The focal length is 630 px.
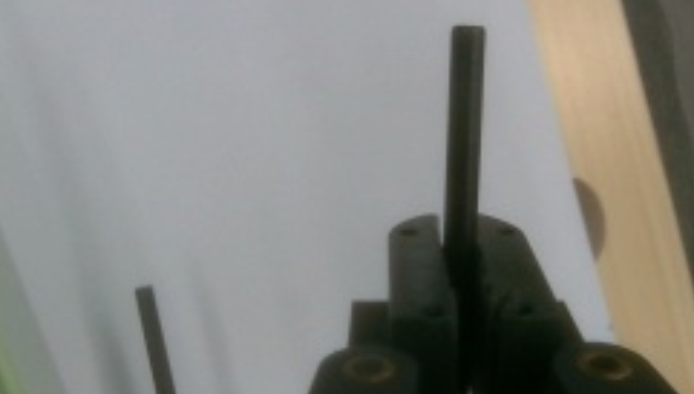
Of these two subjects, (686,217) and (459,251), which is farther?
(686,217)

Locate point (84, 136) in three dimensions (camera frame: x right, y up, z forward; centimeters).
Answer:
(-7.6, 1.7, 19.0)

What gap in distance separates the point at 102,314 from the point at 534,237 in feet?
0.569

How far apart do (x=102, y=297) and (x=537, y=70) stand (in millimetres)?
202

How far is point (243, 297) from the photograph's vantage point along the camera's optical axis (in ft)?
0.674

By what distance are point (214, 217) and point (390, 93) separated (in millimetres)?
83

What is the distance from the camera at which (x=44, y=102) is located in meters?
0.186

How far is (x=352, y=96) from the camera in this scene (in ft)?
0.766

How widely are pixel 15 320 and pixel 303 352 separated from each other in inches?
3.40

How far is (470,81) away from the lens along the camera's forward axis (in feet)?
0.308

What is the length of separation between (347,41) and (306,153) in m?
0.047

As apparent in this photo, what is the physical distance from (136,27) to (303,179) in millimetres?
71

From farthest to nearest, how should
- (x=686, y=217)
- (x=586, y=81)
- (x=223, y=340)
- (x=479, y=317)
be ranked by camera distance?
(x=686, y=217) → (x=586, y=81) → (x=223, y=340) → (x=479, y=317)

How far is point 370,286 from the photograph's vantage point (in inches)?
8.95

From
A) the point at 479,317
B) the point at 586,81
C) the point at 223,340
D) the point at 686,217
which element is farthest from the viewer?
the point at 686,217

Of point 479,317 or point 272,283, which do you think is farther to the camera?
point 272,283

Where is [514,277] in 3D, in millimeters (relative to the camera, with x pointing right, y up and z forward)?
(22, -11, 82)

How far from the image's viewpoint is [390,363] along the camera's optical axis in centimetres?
7.1

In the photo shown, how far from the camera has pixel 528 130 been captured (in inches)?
10.71

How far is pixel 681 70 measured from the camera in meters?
1.275

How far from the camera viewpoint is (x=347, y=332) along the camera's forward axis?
0.220 metres

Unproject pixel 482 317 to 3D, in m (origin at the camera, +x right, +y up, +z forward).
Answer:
(0.018, -0.016, 0.081)

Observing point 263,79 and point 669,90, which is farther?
point 669,90
